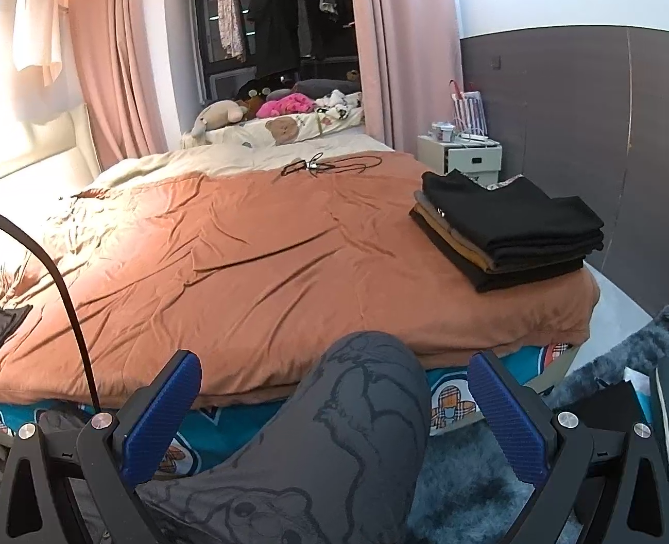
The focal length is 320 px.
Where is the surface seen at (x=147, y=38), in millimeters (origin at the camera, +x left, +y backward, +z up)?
(934, -1106, 1146)

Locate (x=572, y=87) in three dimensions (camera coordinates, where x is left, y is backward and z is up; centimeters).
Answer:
(-96.7, -89.6, 73.6)

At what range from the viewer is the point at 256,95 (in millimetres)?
1522

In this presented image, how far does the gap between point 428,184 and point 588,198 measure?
1.045m

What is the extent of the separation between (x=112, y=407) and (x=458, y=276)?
45.6 centimetres

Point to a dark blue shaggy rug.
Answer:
[493,496]

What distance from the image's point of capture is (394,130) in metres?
1.288

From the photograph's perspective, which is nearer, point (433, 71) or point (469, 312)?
point (469, 312)

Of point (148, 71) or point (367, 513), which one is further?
point (148, 71)

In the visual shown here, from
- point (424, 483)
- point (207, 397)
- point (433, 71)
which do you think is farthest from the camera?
point (433, 71)

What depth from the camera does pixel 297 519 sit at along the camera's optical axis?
0.447 ft

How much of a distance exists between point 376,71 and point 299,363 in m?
1.245

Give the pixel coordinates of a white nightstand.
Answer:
[462, 153]

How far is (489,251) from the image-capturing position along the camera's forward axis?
334mm

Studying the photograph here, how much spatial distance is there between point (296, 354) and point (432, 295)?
171mm

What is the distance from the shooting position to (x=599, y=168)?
2.987 feet

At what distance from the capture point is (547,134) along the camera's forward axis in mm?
1130

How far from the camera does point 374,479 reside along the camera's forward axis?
0.556 ft

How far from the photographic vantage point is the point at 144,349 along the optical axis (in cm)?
32.9
